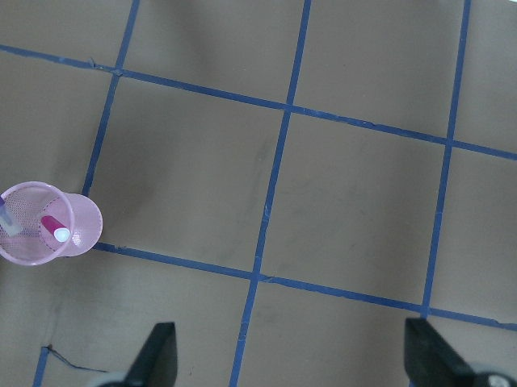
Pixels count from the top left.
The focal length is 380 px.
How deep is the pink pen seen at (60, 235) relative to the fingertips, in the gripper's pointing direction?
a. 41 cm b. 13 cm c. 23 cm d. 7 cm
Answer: c. 23 cm
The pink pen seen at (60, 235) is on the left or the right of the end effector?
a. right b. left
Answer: b. left
